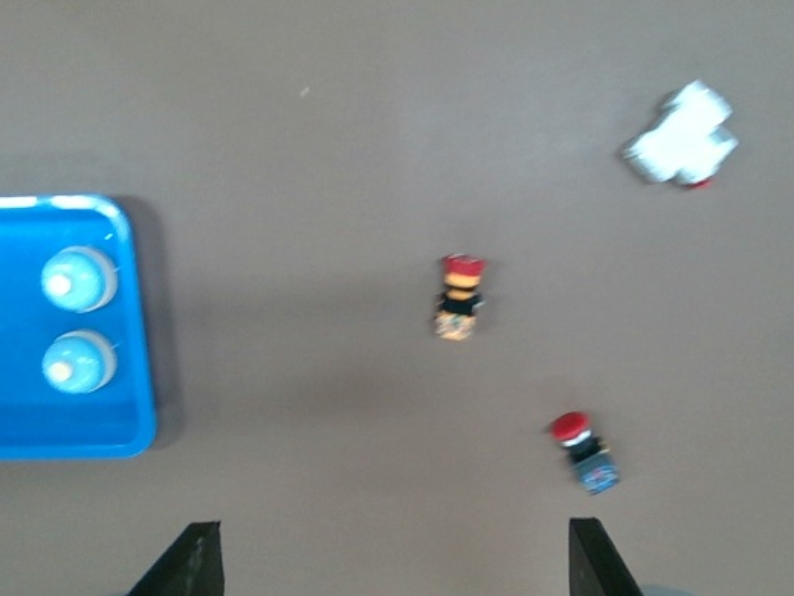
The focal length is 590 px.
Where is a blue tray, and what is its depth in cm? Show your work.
Location: (5, 411)
Opposite edges: (48, 196), (48, 457)
Size in the image = 457 - 196 = 261 px
True size ≈ 26.8 cm
Depth = focal length × true size / size in the image = 590 × 26.8 / 261 = 60.6 cm
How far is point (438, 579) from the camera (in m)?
0.644
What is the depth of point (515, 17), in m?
0.531
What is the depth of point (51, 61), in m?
0.555
